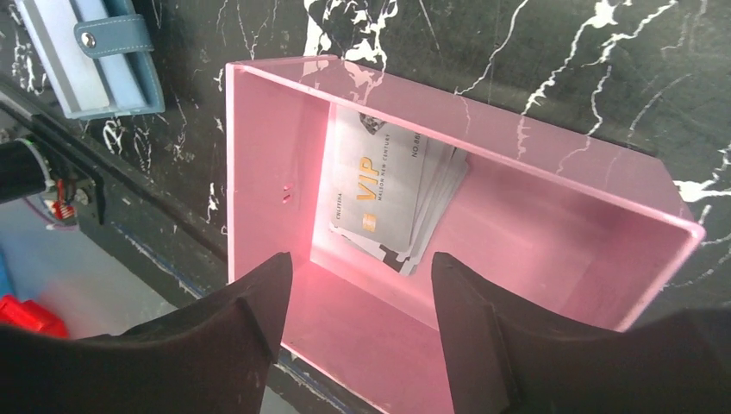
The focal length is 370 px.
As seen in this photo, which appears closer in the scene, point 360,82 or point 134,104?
point 360,82

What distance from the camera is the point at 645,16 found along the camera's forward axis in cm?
14.0

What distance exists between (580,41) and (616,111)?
33 mm

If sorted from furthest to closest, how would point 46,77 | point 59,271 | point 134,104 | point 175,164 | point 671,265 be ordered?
1. point 59,271
2. point 46,77
3. point 175,164
4. point 134,104
5. point 671,265

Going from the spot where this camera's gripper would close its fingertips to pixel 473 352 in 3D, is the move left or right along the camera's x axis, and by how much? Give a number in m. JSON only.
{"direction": "right", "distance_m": 0.034}

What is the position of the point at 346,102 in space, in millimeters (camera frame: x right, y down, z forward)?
(-7, -40, 136)

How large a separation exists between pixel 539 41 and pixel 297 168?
13.5cm

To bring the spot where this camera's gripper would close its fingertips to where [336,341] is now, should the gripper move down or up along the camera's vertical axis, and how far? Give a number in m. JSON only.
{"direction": "down", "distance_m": 0.060}

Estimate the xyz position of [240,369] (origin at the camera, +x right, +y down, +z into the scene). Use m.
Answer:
(-0.029, 0.036, 0.085)

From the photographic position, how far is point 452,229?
0.689 ft

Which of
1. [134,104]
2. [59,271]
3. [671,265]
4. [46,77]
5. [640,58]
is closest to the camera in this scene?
[671,265]

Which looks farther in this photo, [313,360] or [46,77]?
[46,77]

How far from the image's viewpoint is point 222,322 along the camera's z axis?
0.260ft

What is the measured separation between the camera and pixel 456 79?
0.597 feet

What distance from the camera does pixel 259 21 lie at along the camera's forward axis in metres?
0.224

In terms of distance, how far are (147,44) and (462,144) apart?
0.796ft

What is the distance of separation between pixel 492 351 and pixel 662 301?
0.151m

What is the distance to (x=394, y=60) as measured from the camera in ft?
0.634

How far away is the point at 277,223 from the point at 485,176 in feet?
0.391

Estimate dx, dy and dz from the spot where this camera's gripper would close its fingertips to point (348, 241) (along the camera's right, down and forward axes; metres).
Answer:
(-0.004, 0.003, 0.101)

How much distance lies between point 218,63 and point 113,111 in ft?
0.409

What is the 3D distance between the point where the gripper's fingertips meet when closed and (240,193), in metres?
0.068

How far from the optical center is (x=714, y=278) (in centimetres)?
16.1

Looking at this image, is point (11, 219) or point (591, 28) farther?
point (11, 219)

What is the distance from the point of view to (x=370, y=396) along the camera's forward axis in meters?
0.203

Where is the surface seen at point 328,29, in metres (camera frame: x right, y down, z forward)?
(-0.021, -0.100, 0.205)

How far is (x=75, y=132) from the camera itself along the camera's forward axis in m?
0.386
